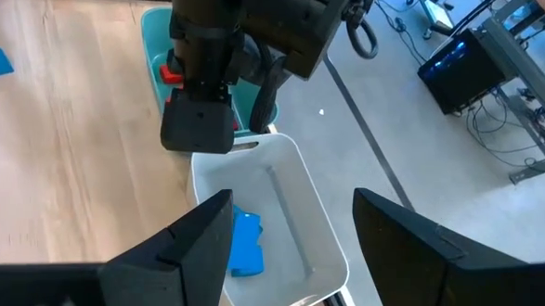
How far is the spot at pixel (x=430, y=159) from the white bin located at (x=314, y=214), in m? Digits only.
2.026
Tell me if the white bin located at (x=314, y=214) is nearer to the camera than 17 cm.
No.
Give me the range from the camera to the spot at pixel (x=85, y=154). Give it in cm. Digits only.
35.7
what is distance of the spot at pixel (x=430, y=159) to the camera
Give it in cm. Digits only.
210.8
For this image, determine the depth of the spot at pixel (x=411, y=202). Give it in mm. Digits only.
1820
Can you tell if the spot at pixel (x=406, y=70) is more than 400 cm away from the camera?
No.
